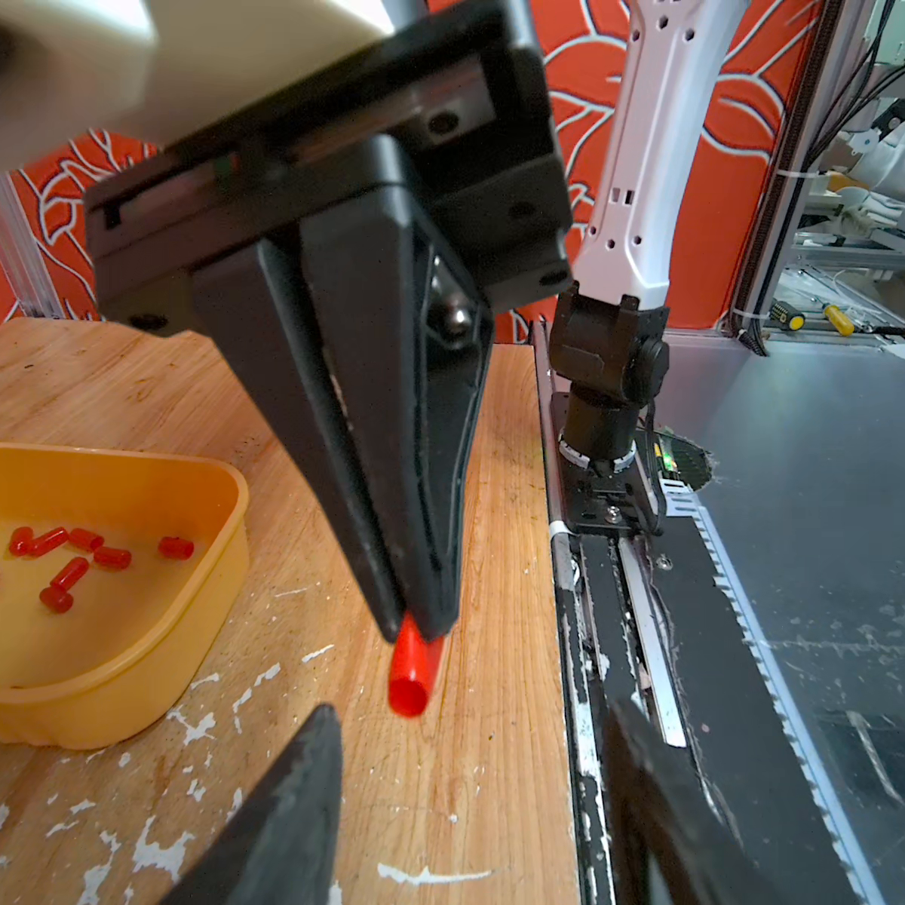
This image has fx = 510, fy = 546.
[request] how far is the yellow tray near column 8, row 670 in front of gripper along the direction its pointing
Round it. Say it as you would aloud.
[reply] Fourteen centimetres
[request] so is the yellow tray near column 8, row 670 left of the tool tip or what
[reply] Yes
